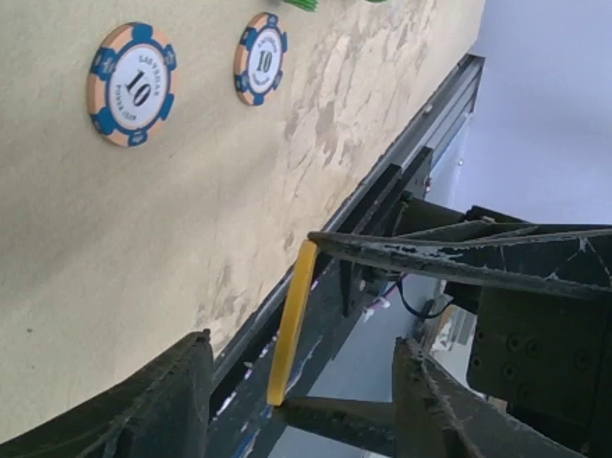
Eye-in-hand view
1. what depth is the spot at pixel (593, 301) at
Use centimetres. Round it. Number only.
18
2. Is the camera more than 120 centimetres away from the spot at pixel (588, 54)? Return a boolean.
false
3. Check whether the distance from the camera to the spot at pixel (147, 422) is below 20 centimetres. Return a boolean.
true
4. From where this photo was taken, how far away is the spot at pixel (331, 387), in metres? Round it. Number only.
0.56
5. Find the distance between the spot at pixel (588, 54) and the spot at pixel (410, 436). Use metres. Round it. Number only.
0.67
